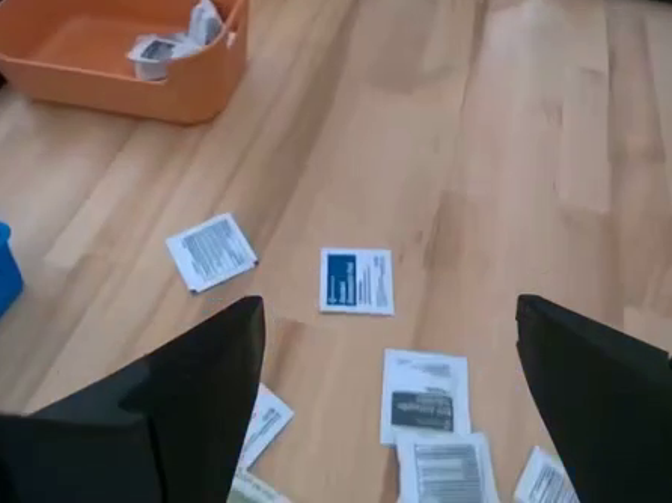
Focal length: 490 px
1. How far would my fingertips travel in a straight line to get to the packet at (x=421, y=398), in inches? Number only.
7.9
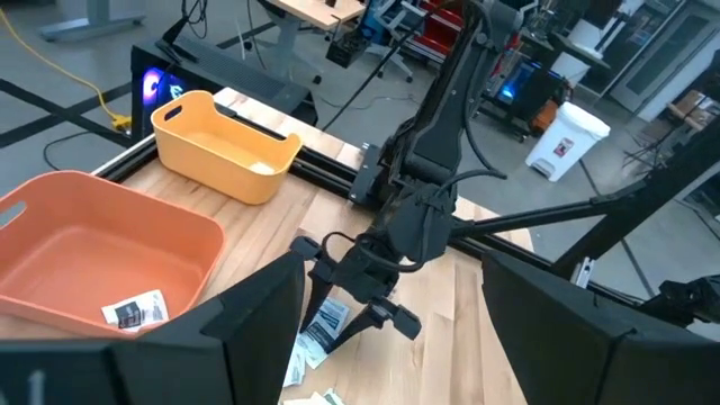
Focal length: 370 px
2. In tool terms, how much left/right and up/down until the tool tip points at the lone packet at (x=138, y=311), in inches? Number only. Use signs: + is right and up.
-9.9, -7.2
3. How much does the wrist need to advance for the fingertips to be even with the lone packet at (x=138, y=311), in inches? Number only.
8.9
